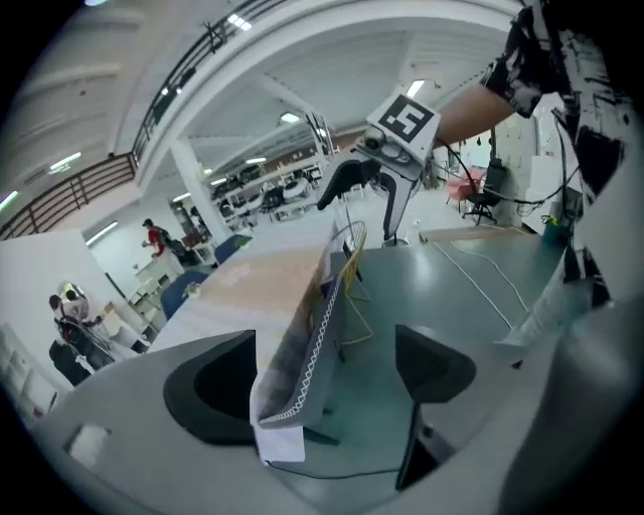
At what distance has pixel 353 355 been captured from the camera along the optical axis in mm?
927

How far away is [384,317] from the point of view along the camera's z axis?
1.093 metres

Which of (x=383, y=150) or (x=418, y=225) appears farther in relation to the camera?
(x=418, y=225)

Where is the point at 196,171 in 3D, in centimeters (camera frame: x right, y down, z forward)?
(-206.7, -138.3, 186.7)

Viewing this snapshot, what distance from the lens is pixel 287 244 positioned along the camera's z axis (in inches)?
31.93

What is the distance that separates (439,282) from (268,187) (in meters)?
2.384

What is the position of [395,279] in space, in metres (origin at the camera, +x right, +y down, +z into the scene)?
(0.698, 0.224, 1.373)

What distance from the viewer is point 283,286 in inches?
20.44

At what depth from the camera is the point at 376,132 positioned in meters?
0.164

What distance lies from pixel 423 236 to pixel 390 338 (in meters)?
1.686

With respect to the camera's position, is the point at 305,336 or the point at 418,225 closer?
the point at 305,336

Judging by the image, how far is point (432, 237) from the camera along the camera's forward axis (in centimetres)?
188.8

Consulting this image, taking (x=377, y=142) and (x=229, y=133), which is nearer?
(x=377, y=142)

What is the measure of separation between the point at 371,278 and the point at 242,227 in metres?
2.114

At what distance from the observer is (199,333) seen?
414mm

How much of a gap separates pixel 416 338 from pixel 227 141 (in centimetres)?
486.5

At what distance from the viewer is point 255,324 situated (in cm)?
40.1

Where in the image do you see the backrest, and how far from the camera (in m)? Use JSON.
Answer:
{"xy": [301, 352], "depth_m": 0.414}
